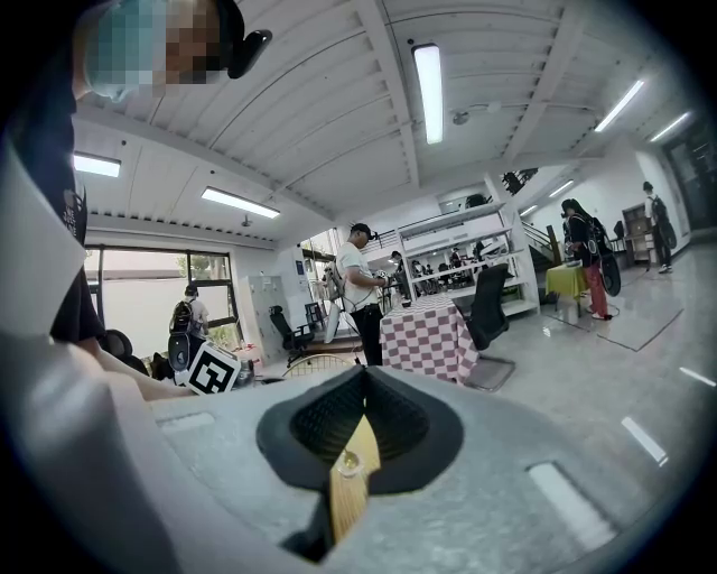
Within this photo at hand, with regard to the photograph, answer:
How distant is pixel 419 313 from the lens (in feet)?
4.197

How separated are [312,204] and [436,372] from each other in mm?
3381

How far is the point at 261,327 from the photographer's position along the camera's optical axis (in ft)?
10.452

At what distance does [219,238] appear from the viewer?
2.976 m

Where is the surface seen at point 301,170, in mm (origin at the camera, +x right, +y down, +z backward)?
(-896, -1694, -2191)

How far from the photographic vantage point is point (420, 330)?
127.0 cm

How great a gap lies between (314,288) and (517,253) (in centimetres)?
502.8

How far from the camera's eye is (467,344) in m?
1.092

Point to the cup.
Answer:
(348, 462)

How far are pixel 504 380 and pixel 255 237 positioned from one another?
17.310 feet

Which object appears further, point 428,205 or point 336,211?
point 428,205

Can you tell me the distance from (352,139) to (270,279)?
3.314 metres

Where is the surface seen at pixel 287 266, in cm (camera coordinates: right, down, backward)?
(-224.2, -52.7, -485.4)

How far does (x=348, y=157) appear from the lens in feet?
7.158

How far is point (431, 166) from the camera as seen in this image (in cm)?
267.3

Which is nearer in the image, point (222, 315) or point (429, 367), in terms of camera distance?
point (429, 367)

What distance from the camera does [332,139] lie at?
175.7 centimetres

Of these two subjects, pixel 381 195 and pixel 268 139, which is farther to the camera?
pixel 381 195
